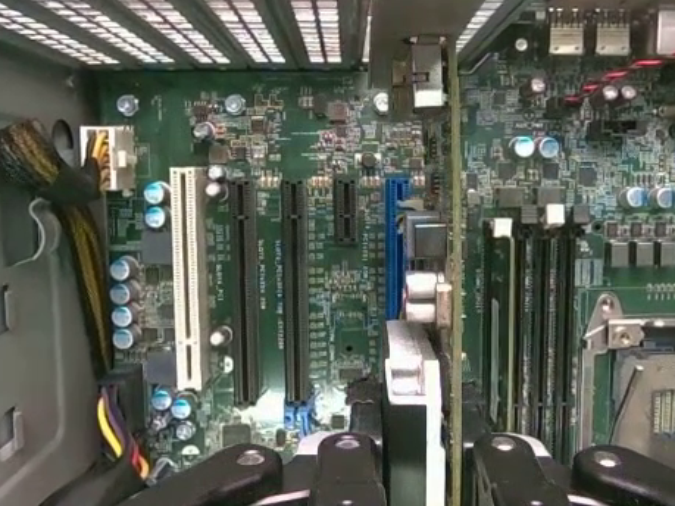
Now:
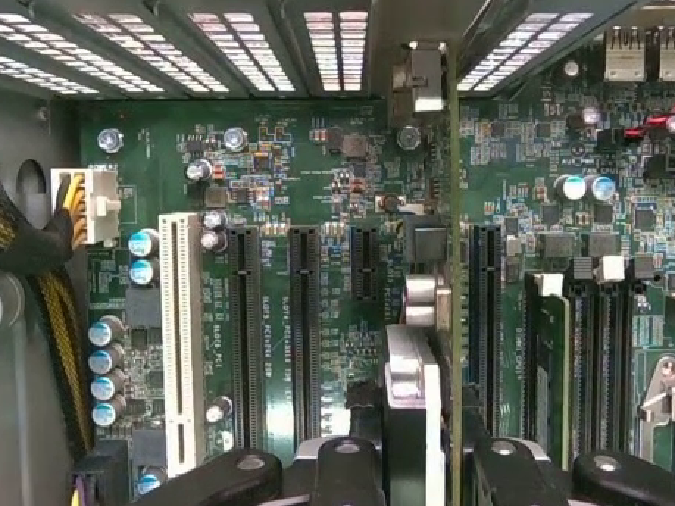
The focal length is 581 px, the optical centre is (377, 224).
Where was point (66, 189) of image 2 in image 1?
[94, 142]
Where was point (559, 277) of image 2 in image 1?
[508, 221]
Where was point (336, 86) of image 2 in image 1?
[320, 58]
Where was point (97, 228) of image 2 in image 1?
[118, 178]
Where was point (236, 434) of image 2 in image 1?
[235, 358]
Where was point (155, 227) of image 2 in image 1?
[166, 179]
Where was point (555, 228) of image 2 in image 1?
[509, 183]
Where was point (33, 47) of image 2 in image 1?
[75, 21]
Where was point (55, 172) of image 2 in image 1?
[83, 129]
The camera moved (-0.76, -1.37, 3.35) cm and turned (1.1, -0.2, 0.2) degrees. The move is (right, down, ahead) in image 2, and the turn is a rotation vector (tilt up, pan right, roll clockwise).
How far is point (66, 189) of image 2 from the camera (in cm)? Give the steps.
In image 1: (94, 142)
Lens distortion: small
With the camera's turn undone = (94, 142) rotated by (-1.1, 0.2, -0.2) degrees = (97, 154)
Disparity in y = 154 − 189 = -35 px
Pixels from centre = 154 − 224 = -70 px
Depth = (focal length × move down − pixels from centre × move ahead) ÷ disparity = (581 × (-1.37) − (-70) × 3.35) ÷ (-35) = (-795.97 − (-234.5)) ÷ (-35) = -561.47 ÷ (-35) = 16.0 cm
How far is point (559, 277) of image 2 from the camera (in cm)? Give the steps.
In image 1: (508, 221)
Lens distortion: small
With the camera's turn undone = (508, 221) rotated by (-1.1, 0.2, -0.2) degrees = (510, 232)
Disparity in x = 510 − 559 = -49 px
Pixels from centre = 510 − 377 = 133 px
Depth = (focal length × move right − pixels from centre × move ahead) ÷ disparity = (581 × (-0.76) − 133 × 3.35) ÷ (-49) = (-441.56 − 445.55) ÷ (-49) = -887.11 ÷ (-49) = 18.1 cm
